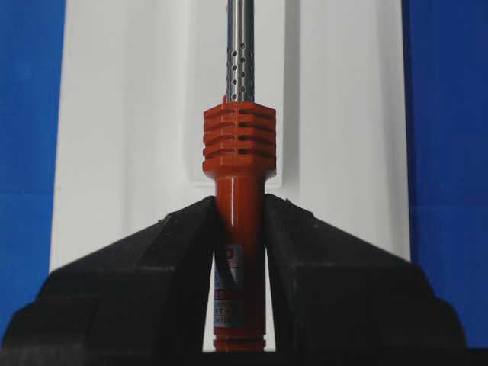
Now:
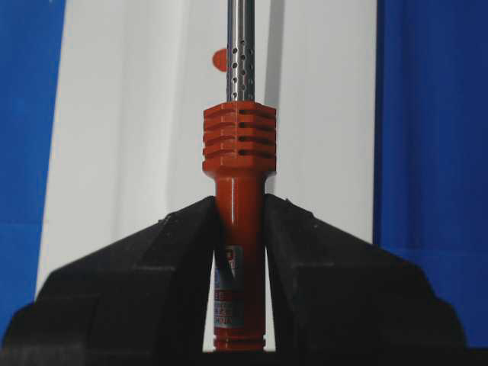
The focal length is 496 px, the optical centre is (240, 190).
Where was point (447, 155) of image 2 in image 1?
[481, 101]
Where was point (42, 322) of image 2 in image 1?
on the gripper
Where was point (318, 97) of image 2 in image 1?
[337, 46]
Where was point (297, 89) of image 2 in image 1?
[315, 38]
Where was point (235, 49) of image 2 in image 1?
moved
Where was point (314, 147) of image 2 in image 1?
[336, 98]
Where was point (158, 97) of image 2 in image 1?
[167, 53]
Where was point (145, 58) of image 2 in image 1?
[150, 12]
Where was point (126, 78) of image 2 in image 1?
[132, 35]
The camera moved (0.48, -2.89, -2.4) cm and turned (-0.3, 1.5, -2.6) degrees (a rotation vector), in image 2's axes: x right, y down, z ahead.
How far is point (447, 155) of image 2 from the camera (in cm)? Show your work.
Match in image 1: (481, 101)
Lens distortion: small
Corrected for the turn = (481, 101) rotated by (0.3, -1.5, 2.6) degrees = (469, 110)
Disparity in y = 110 - 155 = -45 px
Pixels from centre = 110 - 190 = -80 px
Depth = (focal length * move down - pixels from centre * move ahead) / disparity = (496 * (-2.89) - (-80) * (-2.4)) / (-45) = (-1433.44 - 192) / (-45) = -1625.44 / (-45) = 36.1 cm
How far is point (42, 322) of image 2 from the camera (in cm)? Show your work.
Match in image 1: it moves with the camera, so can't triangulate
Depth by eye ≈ 7.0 cm
